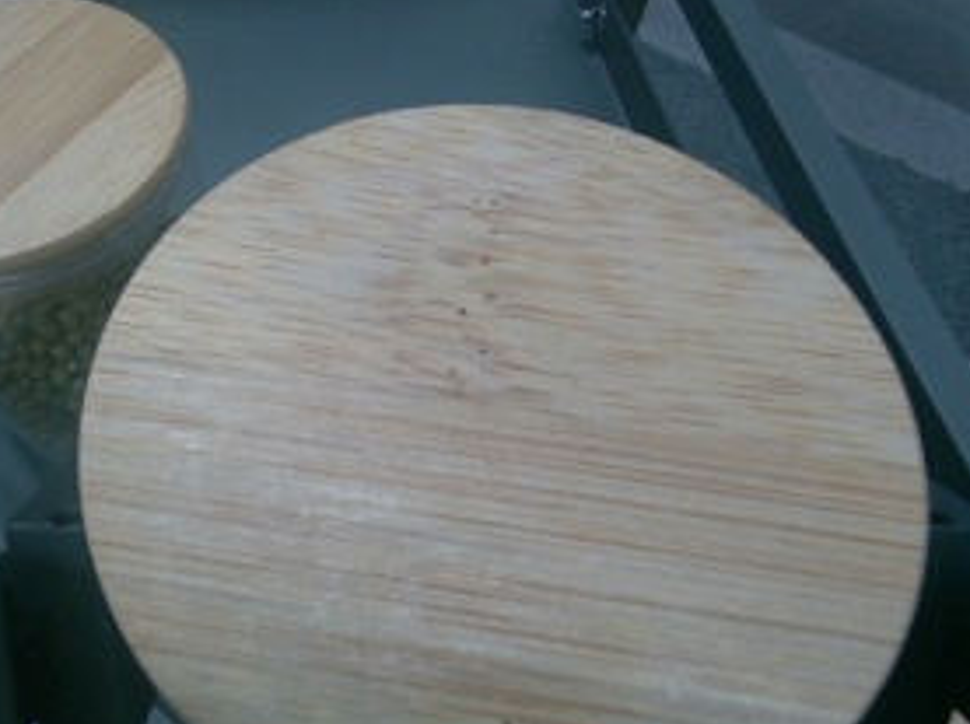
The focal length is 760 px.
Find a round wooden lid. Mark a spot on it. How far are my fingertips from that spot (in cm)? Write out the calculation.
Where the fingertips would meet: at (454, 436), depth ≈ 11.2 cm
Round wooden lid: at (506, 491), depth ≈ 5.2 cm
Ahead = object depth - fingertip depth = 5.2 - 11.2 = -6.0 cm
Right of the fingertips ≈ -0.1 cm
Down from the fingertips ≈ -0.1 cm
Distance = √(ahead² + right² + down²) = √((-6.0)² + (-0.1)² + (-0.1)²) = 6.0 cm
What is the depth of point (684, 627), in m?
0.049
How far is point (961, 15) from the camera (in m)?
1.452
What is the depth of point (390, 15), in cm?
26.7
